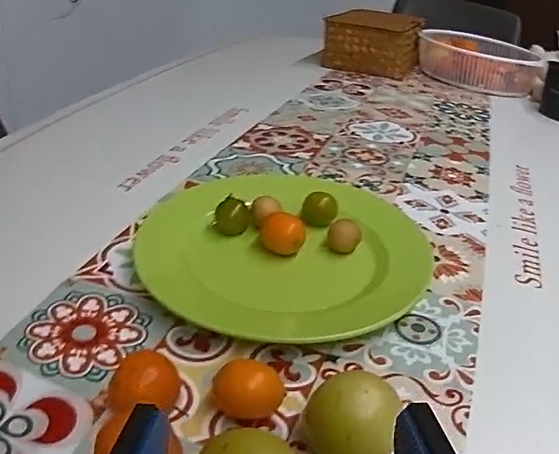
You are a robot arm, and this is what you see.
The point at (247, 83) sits 83.0 cm from the camera.
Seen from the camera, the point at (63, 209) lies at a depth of 45.4 cm.
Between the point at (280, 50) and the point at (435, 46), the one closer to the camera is the point at (435, 46).
